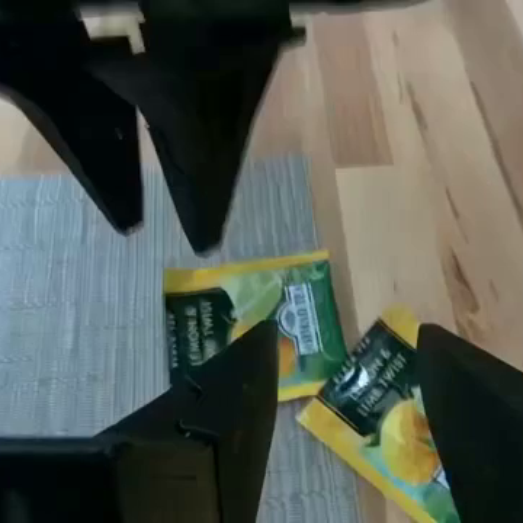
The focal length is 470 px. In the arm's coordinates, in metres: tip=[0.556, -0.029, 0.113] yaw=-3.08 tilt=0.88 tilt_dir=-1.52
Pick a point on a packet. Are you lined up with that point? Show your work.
Packet: at (365, 413)
Spot straight below the gripper: (340, 430)
Error right in the picture: about 0.010 m
Error up in the picture: about 0.007 m
Picture right, in the arm's axes = (cos(yaw), sin(yaw)) = (cos(-3.08), sin(-3.08)) = (-0.998, -0.062)
Picture up, in the arm's axes = (-sin(yaw), cos(yaw)) = (0.062, -0.998)
Move = error right * picture right + error up * picture up = 0.010 * (-0.998, -0.062) + 0.007 * (0.062, -0.998) = (-0.010, -0.008) m
Target = tip + move = (0.556, -0.029) + (-0.010, -0.008) = (0.546, -0.037) m
Length of the move = sqrt((-0.010)^2 + (-0.008)^2) = 0.013 m
Lined up (within 0.02 m)? 0.013 < 0.02, so yes
